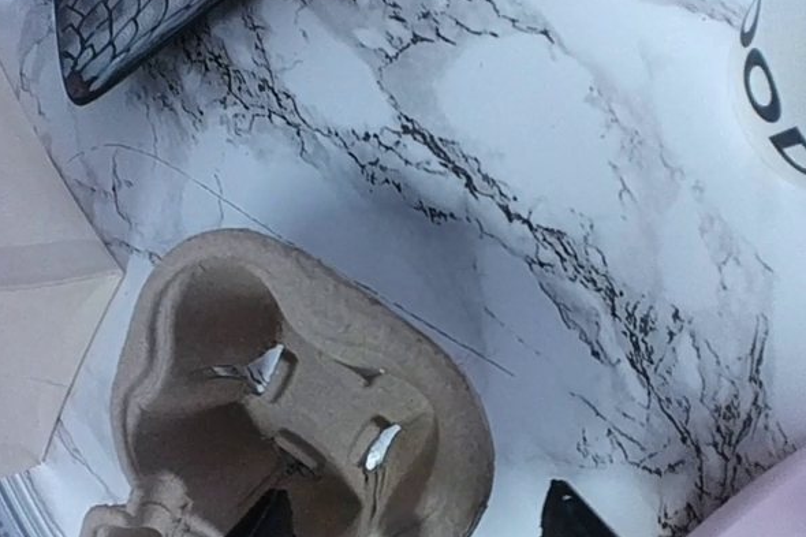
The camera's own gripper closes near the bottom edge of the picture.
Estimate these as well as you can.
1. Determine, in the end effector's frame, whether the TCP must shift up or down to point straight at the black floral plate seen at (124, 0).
up
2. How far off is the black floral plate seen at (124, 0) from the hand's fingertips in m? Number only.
0.22
